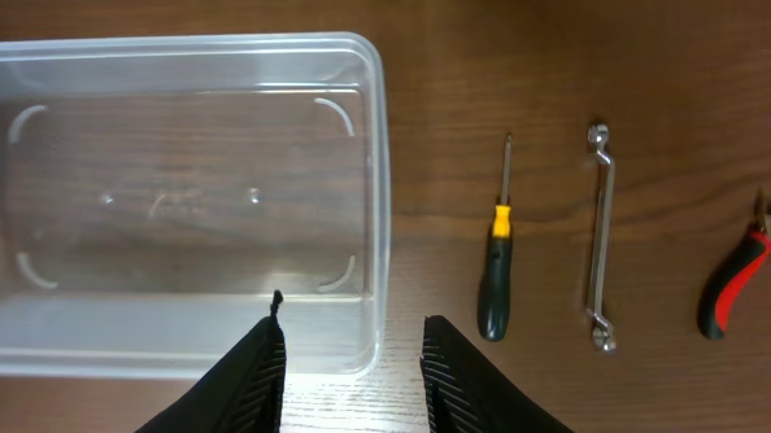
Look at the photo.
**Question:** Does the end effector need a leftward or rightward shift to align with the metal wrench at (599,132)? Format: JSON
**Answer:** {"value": "right"}

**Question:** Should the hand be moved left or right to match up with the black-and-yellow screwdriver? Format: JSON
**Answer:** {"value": "right"}

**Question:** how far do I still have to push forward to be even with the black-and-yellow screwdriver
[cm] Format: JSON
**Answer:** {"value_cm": 17.5}

